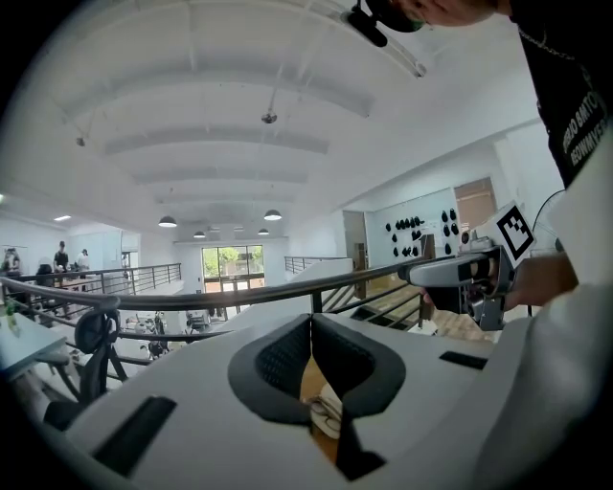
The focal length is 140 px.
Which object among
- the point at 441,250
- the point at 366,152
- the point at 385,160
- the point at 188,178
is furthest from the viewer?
the point at 188,178

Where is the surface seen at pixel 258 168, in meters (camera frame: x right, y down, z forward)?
(-1.458, -2.198, 3.802)

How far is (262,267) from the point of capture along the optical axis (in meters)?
6.464

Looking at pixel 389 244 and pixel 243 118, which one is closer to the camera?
pixel 243 118

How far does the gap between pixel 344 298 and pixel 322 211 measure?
233.8 centimetres

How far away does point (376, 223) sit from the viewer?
434.1 centimetres

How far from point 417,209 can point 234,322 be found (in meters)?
4.563

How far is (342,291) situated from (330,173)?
274.3 cm

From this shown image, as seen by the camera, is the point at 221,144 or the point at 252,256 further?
the point at 252,256

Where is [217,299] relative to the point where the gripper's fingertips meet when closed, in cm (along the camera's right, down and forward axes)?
(-45.5, 21.9, 51.3)

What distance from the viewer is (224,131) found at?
2270mm

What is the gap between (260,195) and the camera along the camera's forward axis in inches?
197.58

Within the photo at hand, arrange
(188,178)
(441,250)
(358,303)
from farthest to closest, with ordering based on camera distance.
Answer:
(188,178) > (441,250) > (358,303)

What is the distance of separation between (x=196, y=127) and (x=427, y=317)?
4.902 metres

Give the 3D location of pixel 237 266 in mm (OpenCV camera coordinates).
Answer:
(-3201, 1002, 6074)

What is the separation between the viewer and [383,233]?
4.136 metres

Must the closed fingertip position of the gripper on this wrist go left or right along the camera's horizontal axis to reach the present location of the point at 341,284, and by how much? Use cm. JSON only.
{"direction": "right", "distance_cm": 20.8}

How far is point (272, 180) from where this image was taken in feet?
13.522

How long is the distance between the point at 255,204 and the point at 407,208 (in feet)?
17.380

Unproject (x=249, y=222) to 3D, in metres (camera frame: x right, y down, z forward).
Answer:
(-2.605, -0.969, 6.106)

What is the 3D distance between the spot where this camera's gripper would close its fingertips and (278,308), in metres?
2.270

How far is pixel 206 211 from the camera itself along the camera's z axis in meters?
5.090

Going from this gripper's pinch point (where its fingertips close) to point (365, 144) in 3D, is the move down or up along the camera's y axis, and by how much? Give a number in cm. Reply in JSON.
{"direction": "up", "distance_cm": 189.2}

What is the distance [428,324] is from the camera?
4.457 ft

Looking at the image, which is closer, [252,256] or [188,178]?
[188,178]

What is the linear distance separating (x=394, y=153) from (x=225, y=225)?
6.296 meters

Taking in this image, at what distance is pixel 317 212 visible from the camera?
13.611 feet
